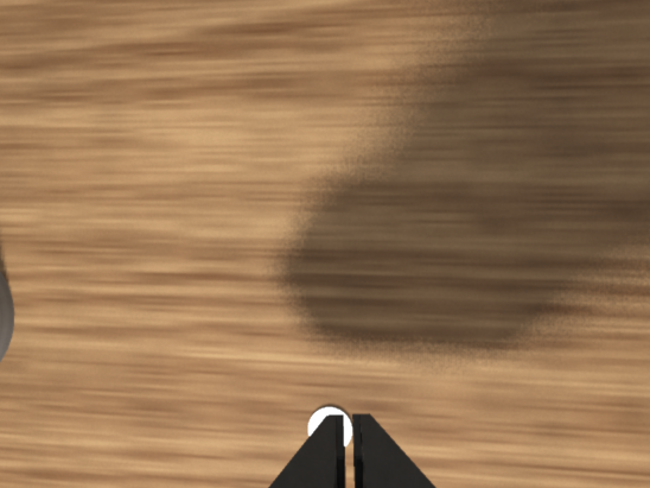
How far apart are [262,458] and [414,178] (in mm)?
141

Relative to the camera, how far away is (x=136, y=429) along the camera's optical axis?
19.5 centimetres

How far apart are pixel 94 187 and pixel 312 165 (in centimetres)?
10.5

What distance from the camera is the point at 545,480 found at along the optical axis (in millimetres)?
167

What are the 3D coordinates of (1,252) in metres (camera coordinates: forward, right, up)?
(0.209, -0.156, -0.004)

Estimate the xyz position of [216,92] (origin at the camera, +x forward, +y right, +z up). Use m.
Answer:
(0.195, -0.050, 0.070)

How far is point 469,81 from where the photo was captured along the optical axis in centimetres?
17.7

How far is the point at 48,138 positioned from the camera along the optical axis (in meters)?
0.207

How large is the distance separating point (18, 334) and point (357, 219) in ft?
0.563

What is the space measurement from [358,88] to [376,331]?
0.108 metres

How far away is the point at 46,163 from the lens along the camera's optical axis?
0.678ft

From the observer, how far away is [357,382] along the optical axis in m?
0.180

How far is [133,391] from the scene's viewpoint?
0.643ft

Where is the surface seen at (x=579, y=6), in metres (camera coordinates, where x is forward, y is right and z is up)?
(0.171, 0.109, 0.101)

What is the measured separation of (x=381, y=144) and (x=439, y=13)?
0.063 m

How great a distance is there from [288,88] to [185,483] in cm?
18.6

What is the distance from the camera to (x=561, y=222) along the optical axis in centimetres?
17.0

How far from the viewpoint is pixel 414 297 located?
0.178m
